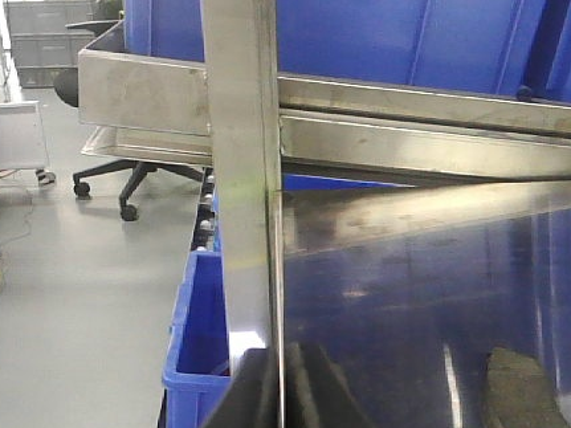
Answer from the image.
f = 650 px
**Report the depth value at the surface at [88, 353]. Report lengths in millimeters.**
around 1719 millimeters

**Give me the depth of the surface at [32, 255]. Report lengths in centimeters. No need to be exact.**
around 225 centimeters

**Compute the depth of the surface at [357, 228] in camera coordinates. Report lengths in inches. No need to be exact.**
around 22 inches

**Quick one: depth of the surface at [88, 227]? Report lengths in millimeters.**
around 2433 millimeters

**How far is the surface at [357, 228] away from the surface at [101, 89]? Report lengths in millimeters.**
around 287 millimeters

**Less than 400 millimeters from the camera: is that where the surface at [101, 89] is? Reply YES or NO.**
NO

